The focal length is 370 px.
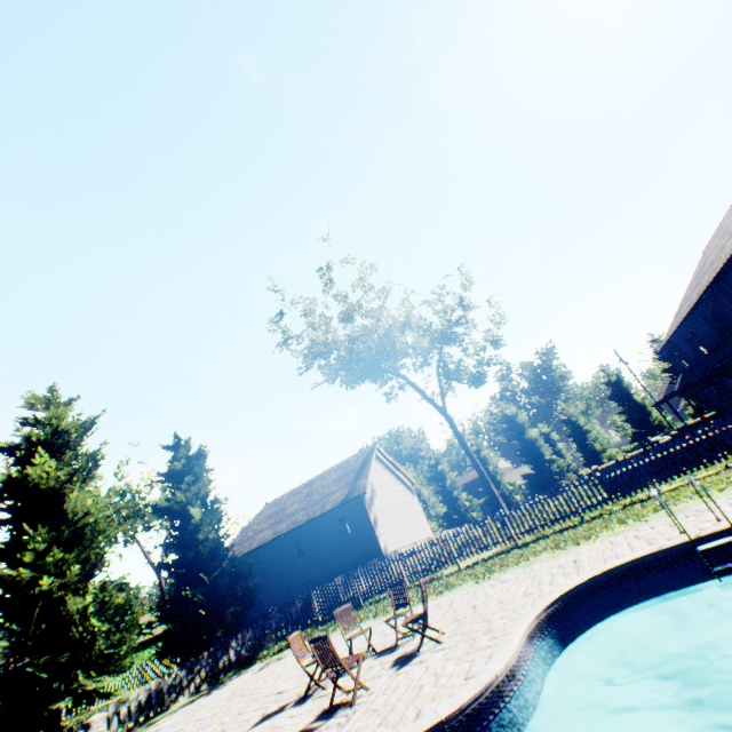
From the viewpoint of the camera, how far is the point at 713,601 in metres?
6.51

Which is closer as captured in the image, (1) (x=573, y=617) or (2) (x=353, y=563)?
(1) (x=573, y=617)

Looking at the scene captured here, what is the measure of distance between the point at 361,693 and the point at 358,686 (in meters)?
0.11

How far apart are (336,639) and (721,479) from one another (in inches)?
493

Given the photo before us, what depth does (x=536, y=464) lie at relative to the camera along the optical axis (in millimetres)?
41219

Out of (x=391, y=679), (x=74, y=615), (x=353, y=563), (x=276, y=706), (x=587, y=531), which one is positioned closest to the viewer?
(x=391, y=679)

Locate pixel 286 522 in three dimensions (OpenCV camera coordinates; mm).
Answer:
(-7337, 14410, 33781)

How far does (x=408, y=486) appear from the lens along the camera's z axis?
37.6m

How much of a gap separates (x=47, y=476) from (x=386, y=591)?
601 inches

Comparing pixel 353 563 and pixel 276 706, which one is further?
pixel 353 563

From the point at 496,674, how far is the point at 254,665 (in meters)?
13.4

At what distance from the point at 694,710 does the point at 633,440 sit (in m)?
37.9

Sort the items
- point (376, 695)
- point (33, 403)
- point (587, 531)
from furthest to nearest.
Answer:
point (33, 403), point (587, 531), point (376, 695)

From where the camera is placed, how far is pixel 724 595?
6.45 m

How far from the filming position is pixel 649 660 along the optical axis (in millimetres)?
6590

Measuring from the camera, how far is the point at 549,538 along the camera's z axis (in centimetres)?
1281

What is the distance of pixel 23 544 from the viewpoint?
45.6 feet

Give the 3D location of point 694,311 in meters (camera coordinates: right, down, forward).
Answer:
(20.45, -3.38, 22.77)

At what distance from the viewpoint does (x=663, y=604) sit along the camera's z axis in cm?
680

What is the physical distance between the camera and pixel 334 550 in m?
29.9

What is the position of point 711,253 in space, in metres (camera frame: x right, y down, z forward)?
(21.17, -6.89, 22.39)

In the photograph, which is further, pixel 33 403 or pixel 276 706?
pixel 33 403

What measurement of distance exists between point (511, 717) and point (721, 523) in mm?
5521
